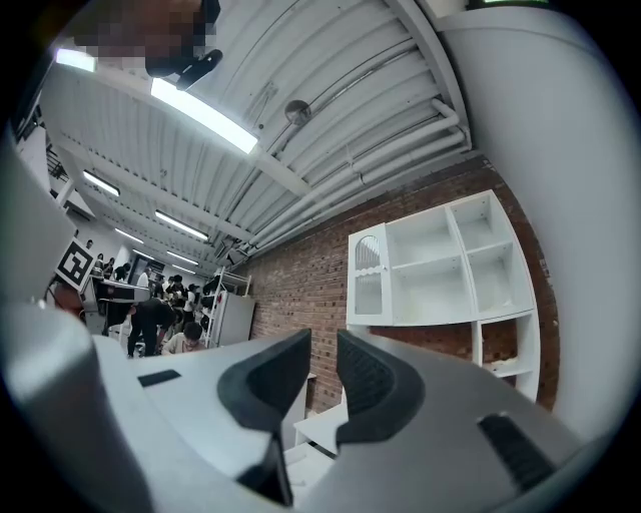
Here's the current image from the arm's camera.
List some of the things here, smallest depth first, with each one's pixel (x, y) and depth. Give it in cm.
- white ceiling pipe: [363, 195], 155.9 cm
- white refrigerator: [232, 315], 223.2 cm

